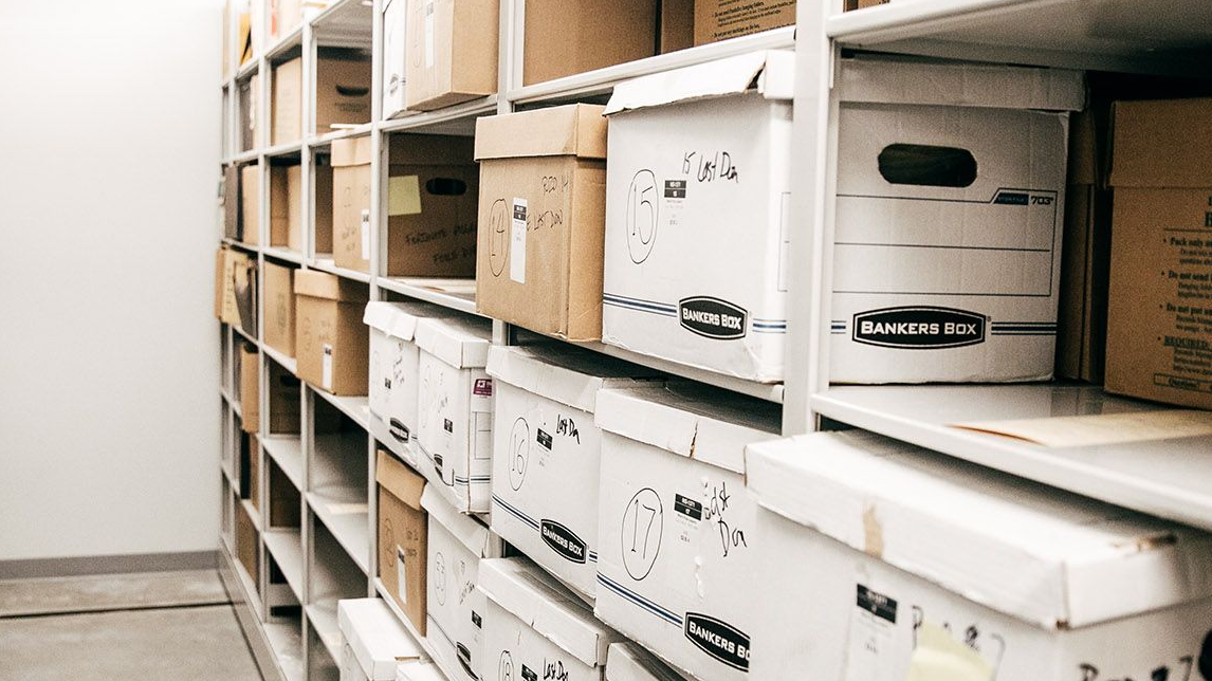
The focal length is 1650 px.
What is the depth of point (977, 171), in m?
1.616
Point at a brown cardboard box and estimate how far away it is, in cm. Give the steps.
Location: (1196, 250)
Edges: (1189, 404), (1200, 100)
Span in the image = √((1200 - 1189)² + (404 - 100)²) = 304 px
Physical span ≈ 26.7 cm
Distance from the camera = focal length · physical span / span in the image = 1650 · 26.7 / 304 = 144.9 cm
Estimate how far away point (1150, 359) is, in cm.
152.4
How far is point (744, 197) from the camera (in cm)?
164.0
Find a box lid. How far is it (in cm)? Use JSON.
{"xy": [992, 533], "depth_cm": 117.8}
